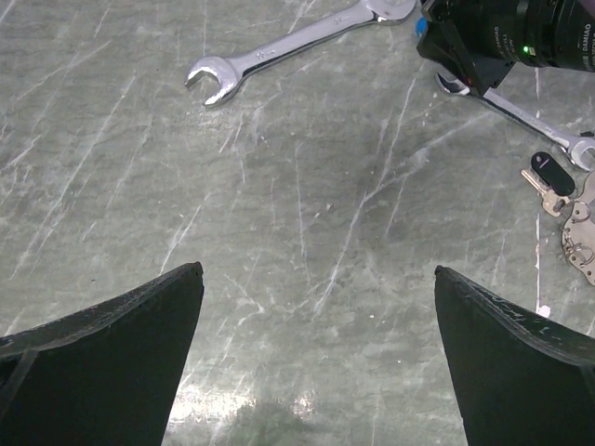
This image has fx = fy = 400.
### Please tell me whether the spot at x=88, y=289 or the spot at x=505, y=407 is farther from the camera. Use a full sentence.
Of the spot at x=88, y=289 and the spot at x=505, y=407, the one with the larger depth is the spot at x=88, y=289.

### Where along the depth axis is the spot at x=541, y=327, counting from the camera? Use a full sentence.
The distance from the camera to the spot at x=541, y=327 is 8.4 centimeters.

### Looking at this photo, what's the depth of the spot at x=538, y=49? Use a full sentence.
The picture puts the spot at x=538, y=49 at a depth of 22.4 centimeters.

